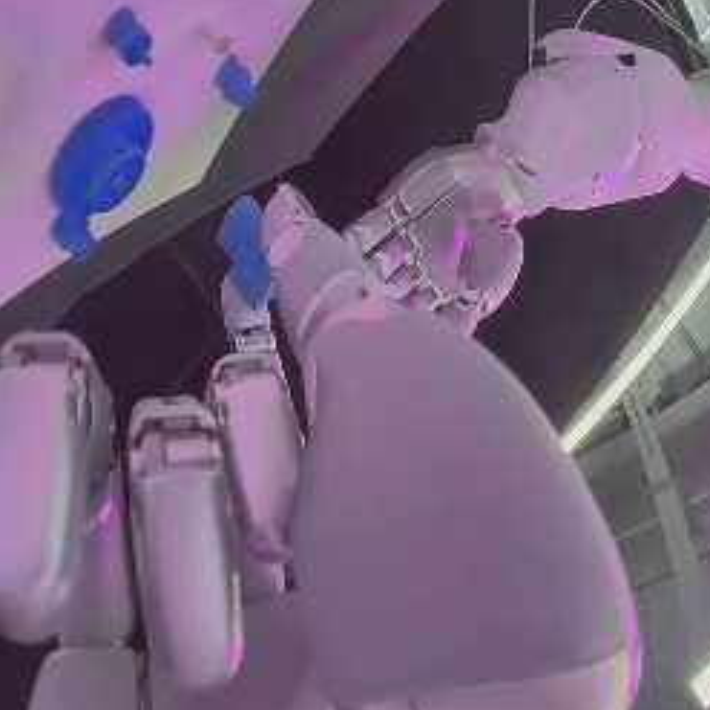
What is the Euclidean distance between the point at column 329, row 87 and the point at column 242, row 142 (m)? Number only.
0.169

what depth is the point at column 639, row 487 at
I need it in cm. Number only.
241.3

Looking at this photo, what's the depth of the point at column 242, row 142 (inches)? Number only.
14.7

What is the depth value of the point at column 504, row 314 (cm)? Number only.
105.9

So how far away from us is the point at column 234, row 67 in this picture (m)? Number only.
0.216

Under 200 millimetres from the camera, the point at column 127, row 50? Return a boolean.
True

